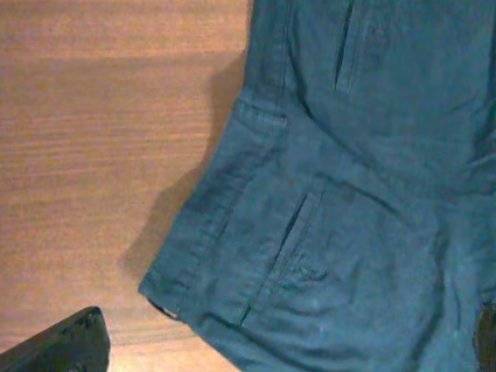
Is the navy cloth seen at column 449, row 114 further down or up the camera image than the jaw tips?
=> Up
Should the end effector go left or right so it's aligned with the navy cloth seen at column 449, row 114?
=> Right
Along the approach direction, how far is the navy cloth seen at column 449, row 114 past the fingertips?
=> 30.4 centimeters
